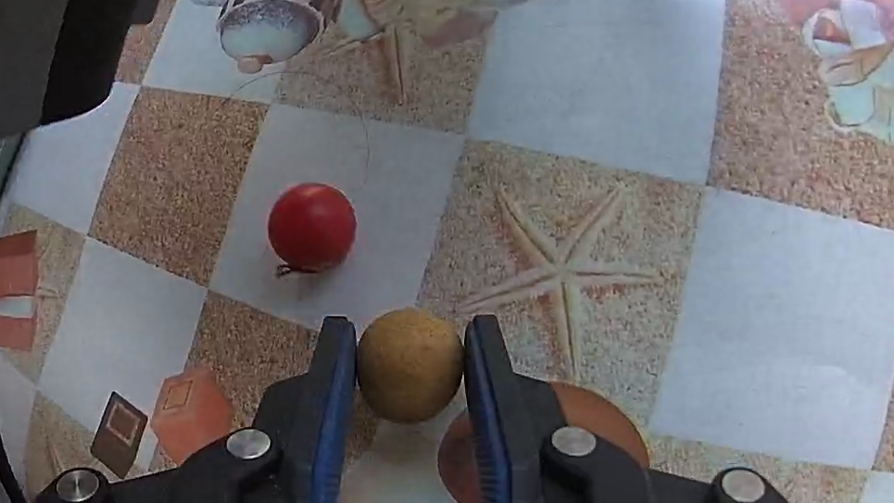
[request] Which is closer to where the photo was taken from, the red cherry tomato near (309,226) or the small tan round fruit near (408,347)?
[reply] The small tan round fruit
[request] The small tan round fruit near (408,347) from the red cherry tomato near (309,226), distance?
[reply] Roughly 48 mm
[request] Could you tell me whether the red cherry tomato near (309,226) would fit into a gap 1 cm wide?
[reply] Nope
